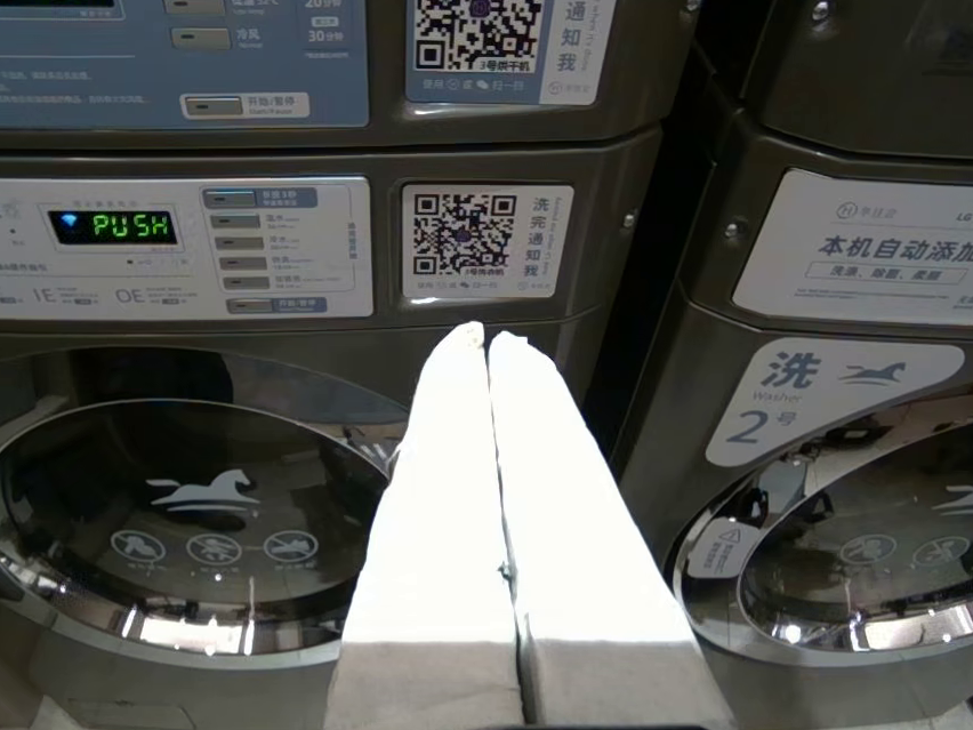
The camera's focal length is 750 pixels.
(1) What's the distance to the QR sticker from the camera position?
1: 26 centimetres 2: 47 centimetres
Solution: 2
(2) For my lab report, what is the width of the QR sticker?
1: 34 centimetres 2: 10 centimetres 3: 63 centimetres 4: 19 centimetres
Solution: 2
